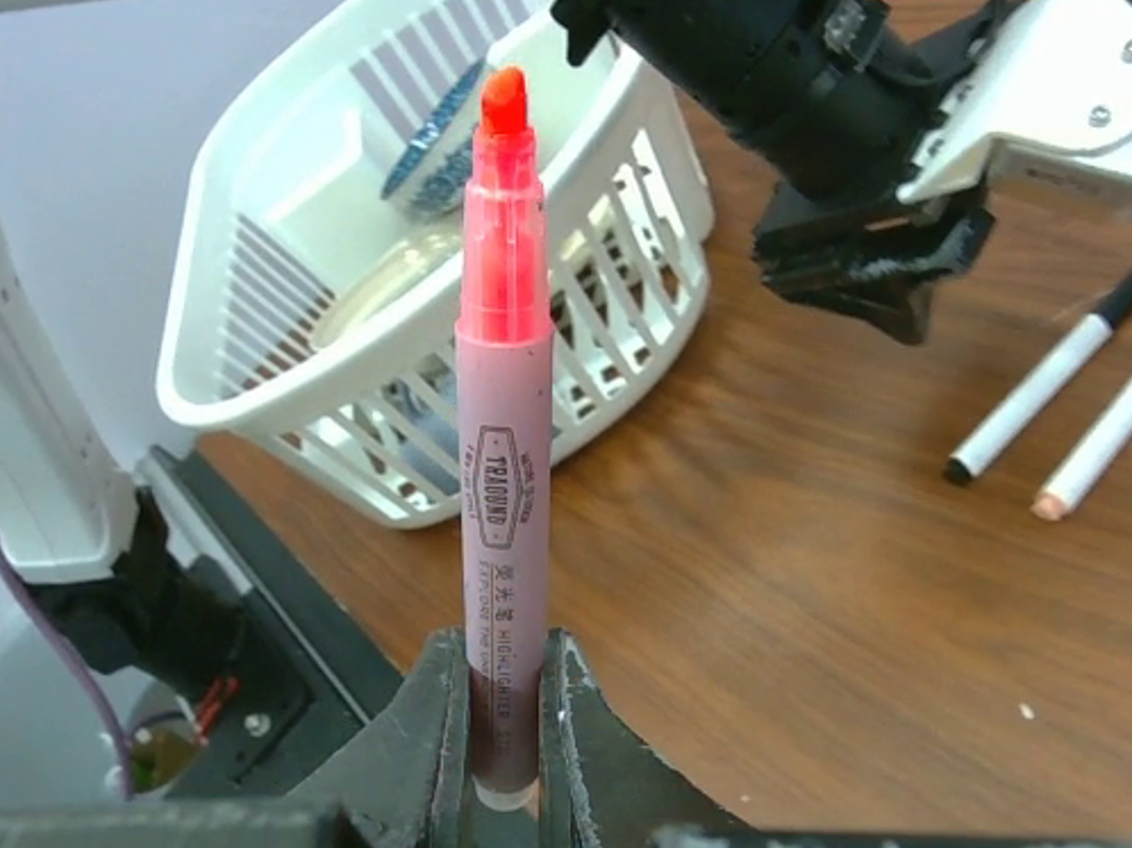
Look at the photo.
Prompt: I need the pink pen at [505, 326] at the white basket at [294, 223]. Do I move it left or right in the picture?
Response: Left

Prompt: To bring the white pen at [1092, 335] to the white basket at [294, 223], is the motion to the right or to the left in the image?
Response: Left

Prompt: How does the white basket at [294, 223] compare with the white pen at [1092, 335] in distance from the camera? Answer closer or farther.
Response: Farther

Prompt: I need to know whether the pink pen at [505, 326] is narrow enough for fingers that open to 3 cm. Is it? True or false?
Response: True

Prompt: From the camera's viewpoint, does the white basket at [294, 223] sit closer or farther than the pink pen at [505, 326]?
Response: Farther

